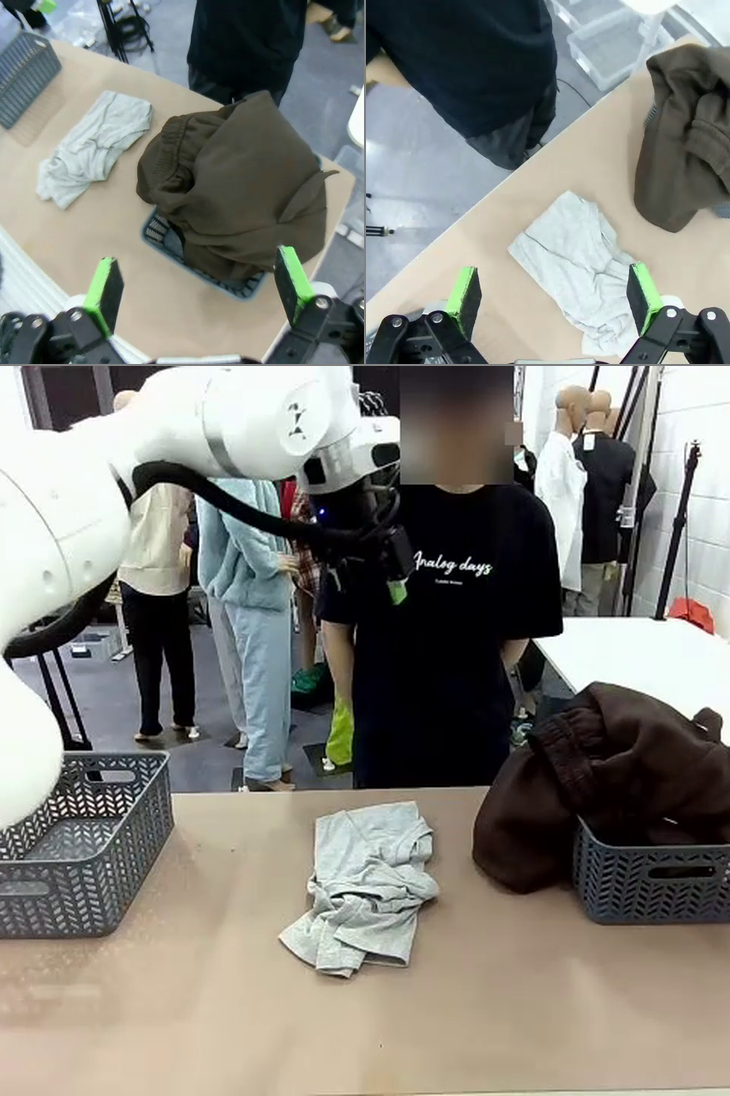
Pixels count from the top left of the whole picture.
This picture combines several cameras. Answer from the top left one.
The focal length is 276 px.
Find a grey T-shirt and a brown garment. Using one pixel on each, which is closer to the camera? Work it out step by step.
Grey T-shirt: at (93, 148), depth ~ 62.8 cm
Brown garment: at (233, 190), depth ~ 35.6 cm
Depths: 35.6 < 62.8
Closer to the camera: brown garment
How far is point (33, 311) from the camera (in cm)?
65.8
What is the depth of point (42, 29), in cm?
215.7
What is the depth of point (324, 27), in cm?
199.2
